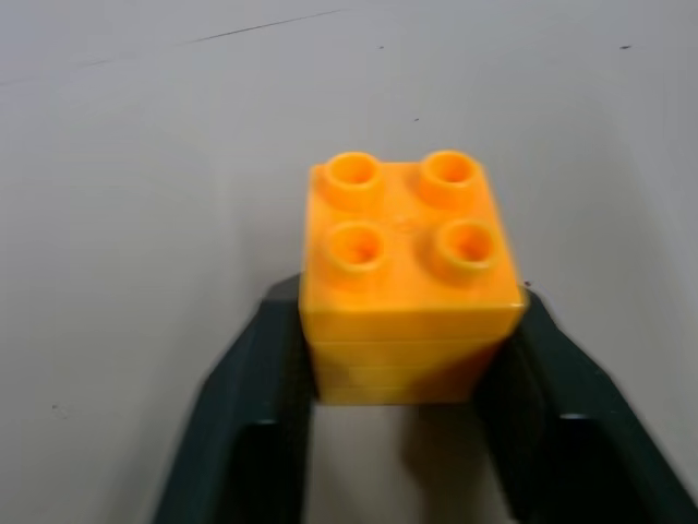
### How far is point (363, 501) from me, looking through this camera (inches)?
Roughly 3.0in from the viewpoint.

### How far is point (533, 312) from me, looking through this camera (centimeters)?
7.2cm or so.

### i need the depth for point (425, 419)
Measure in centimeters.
Point (425, 419) sits about 8.2cm away.

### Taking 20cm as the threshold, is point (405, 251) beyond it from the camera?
Nope

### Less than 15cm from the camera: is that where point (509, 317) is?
Yep

